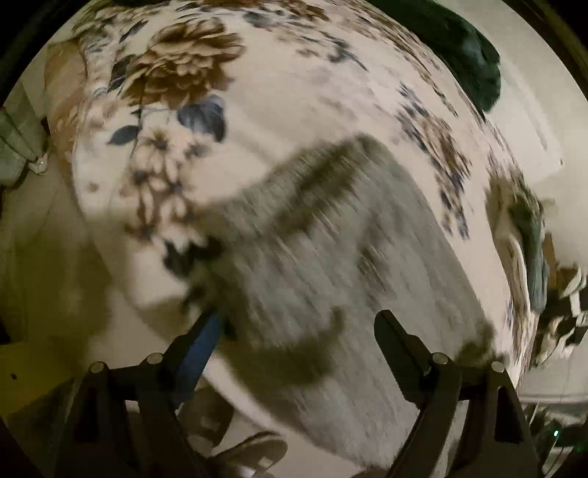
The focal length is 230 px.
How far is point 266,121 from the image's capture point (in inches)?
6.95

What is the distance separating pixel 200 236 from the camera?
0.150 metres

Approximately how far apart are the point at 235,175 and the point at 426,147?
0.814 feet

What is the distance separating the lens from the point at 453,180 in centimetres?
25.9

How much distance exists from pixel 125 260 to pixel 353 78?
31.2 cm

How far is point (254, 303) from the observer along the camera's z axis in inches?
5.50

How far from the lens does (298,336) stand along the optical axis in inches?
5.55

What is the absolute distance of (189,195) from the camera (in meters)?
0.156

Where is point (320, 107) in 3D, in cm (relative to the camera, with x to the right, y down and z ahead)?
(2.6, -13.9, 18.8)

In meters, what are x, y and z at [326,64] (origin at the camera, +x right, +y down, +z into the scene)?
(0.040, -0.227, 0.206)

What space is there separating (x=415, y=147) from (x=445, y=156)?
0.093 metres

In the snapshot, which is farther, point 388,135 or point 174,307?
point 388,135

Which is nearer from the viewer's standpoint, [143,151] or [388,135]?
[143,151]

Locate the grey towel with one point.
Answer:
(350, 257)

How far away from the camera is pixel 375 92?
22.6 centimetres

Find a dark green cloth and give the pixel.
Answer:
(467, 62)

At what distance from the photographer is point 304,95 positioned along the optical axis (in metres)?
0.185

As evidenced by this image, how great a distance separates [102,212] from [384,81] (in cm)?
37.9
